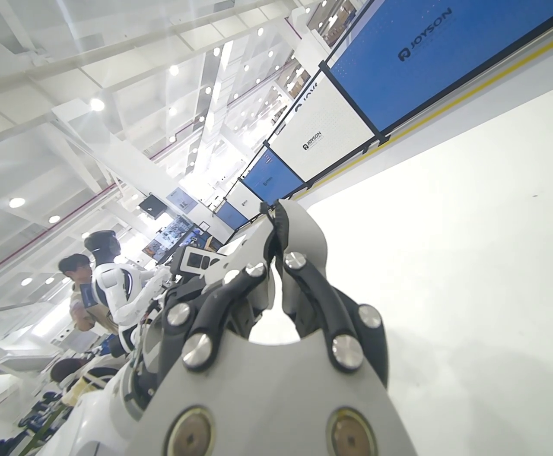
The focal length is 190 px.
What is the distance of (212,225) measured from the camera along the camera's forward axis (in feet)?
13.367

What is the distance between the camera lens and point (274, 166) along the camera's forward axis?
2.993 metres

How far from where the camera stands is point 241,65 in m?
4.865

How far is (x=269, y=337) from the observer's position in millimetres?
404

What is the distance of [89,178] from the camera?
3.607 m

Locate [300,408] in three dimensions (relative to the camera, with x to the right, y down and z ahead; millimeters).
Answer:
(3, 47, 47)

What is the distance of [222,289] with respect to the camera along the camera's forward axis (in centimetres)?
7.6

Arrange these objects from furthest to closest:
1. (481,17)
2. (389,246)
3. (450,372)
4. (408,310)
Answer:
(481,17), (389,246), (408,310), (450,372)

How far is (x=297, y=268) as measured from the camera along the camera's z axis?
8.1cm

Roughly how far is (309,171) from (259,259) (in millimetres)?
2743

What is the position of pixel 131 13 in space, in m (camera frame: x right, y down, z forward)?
(-2.199, -2.795, 2.654)

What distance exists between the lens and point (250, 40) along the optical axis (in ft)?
15.167

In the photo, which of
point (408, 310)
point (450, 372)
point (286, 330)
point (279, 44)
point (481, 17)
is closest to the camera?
point (450, 372)

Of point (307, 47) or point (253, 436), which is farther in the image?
point (307, 47)

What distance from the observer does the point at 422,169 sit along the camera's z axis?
394 millimetres

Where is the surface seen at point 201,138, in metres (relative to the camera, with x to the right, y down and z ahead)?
(-2.464, -2.085, 5.316)

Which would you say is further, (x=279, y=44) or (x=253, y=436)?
(x=279, y=44)

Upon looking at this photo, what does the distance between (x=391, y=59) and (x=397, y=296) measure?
1.946 meters

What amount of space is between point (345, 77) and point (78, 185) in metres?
4.892

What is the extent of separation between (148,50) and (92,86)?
1.029m

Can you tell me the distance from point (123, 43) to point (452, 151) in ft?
14.312

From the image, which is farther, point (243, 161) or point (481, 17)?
point (243, 161)

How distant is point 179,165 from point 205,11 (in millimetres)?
3298
